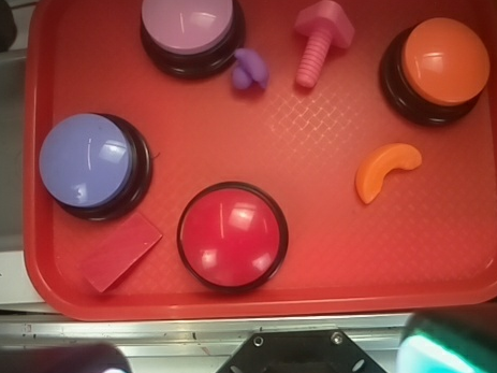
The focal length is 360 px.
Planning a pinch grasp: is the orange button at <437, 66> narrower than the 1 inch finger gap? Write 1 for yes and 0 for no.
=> 0
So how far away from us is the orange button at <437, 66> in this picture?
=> 26.6 centimetres.
